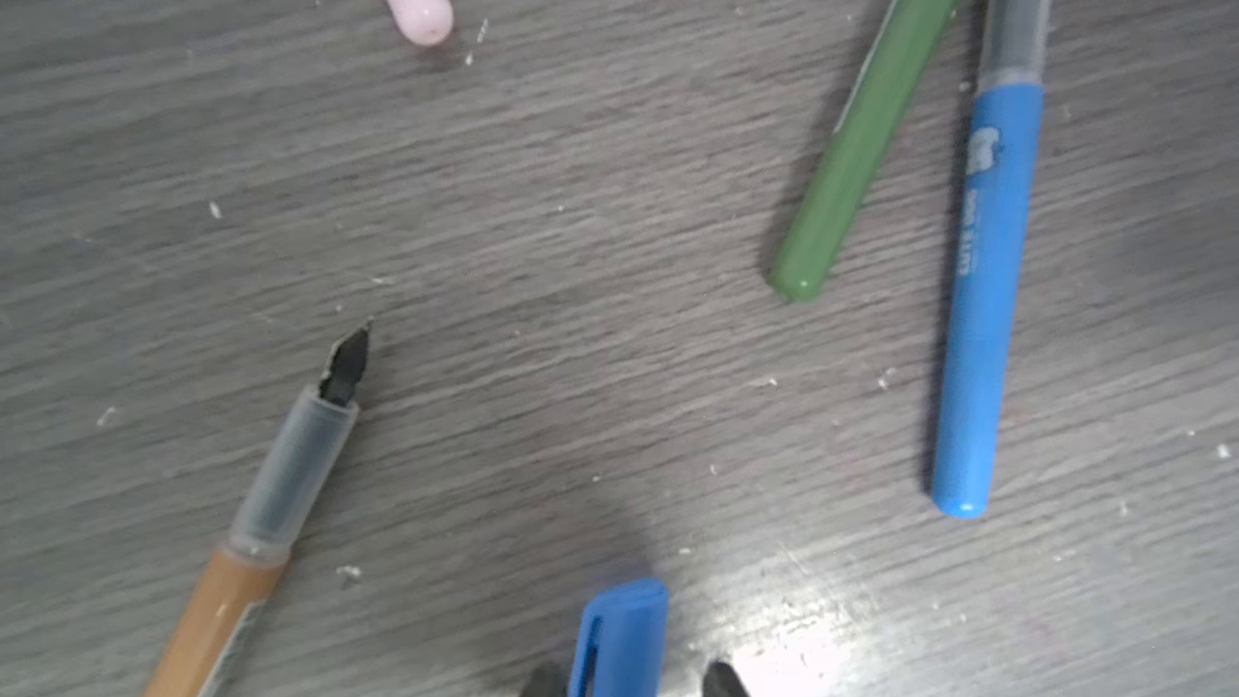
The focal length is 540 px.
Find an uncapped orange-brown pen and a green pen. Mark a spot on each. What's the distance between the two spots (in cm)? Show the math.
Uncapped orange-brown pen: at (187, 665), depth ~ 9.8 cm
Green pen: at (865, 121), depth ~ 10.1 cm
Gap across the image ~ 15.6 cm
Depth gap = 10.1 - 9.8 = 0.3 cm
Total distance = sqrt(gap across the image**2 + depth gap**2) = sqrt(15.6**2 + 0.3**2) = 15.6 cm
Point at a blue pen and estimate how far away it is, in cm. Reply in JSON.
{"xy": [980, 304], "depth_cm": 10.3}
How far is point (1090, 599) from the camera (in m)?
0.12
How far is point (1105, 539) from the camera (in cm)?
11.9
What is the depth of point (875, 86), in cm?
10.1
